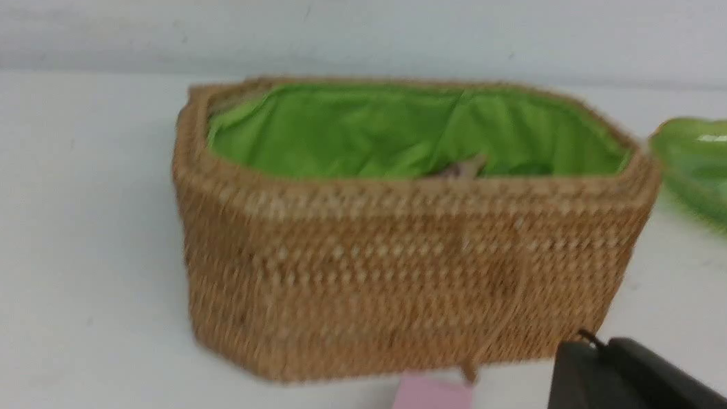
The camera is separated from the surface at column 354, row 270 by 0.296 meters.
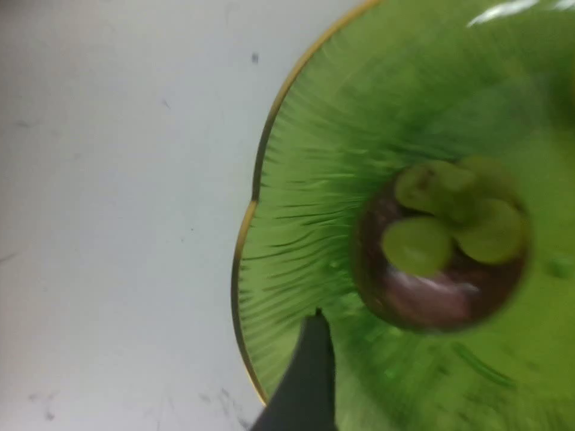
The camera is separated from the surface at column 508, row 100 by 0.215 meters.
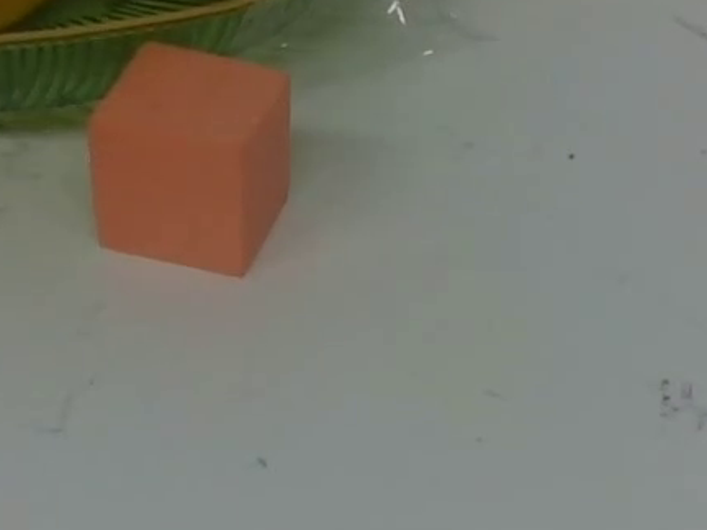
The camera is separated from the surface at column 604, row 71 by 0.415 meters.
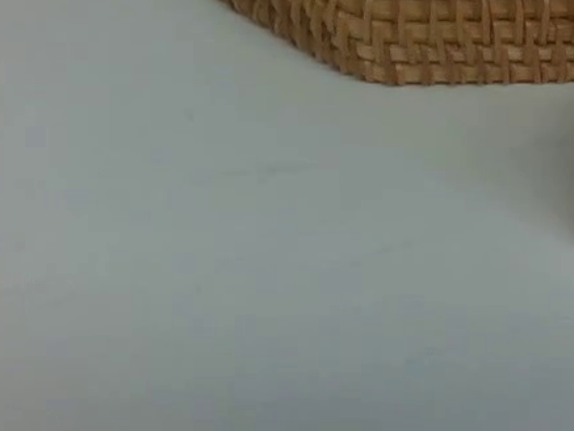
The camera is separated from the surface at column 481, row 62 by 0.294 meters.
